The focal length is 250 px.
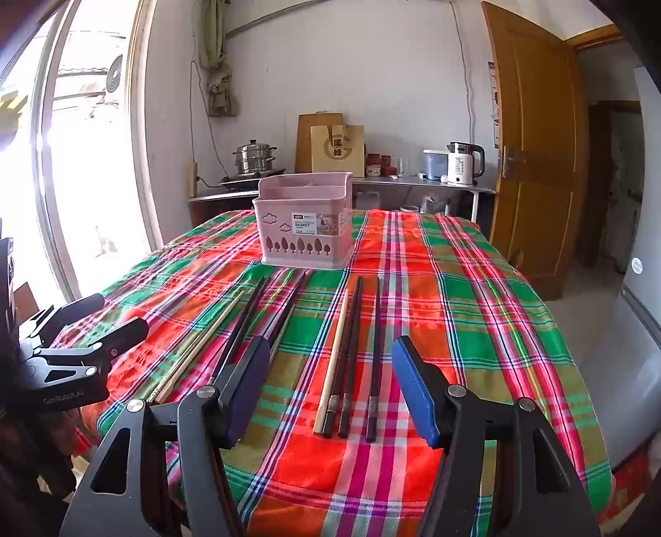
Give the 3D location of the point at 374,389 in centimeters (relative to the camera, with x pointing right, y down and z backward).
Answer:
(3.8, 9.3, -19.5)

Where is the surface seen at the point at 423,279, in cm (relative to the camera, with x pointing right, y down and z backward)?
(13.4, 0.3, -34.3)

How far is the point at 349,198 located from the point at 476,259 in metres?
0.246

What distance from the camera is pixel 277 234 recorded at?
393mm

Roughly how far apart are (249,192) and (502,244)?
4.894 ft

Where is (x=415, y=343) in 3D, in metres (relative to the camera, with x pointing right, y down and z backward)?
(0.088, 0.067, -0.241)

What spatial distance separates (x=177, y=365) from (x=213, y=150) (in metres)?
1.828

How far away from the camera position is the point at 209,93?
1349 millimetres

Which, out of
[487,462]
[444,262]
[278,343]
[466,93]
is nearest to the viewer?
[487,462]

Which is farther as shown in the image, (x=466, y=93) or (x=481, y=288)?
(x=466, y=93)

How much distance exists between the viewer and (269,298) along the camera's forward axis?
32.6cm

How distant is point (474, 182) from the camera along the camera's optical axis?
1.145 meters

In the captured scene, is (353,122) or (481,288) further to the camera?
(353,122)

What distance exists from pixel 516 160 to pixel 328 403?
1.488 meters

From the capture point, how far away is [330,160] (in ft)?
4.547

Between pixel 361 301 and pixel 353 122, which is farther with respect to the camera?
pixel 353 122

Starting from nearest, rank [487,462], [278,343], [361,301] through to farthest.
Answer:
[487,462] < [278,343] < [361,301]

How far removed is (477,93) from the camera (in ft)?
3.831

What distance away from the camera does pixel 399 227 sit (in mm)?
572

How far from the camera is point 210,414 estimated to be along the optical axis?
0.064m

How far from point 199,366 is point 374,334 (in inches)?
7.17

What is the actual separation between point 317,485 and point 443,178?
1.452 m

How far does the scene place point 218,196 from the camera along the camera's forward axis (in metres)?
1.377
